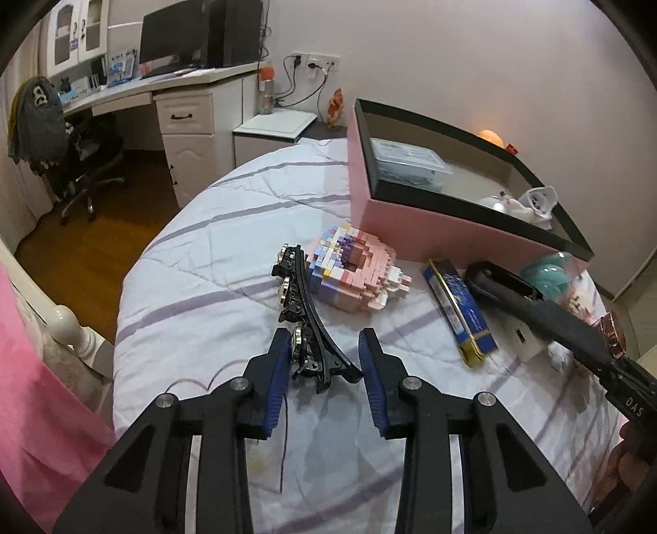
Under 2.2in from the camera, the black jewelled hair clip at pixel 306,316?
no

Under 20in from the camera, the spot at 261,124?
no

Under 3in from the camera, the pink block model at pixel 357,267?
no

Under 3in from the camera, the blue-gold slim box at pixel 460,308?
no

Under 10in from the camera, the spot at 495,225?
yes

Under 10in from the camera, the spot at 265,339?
yes

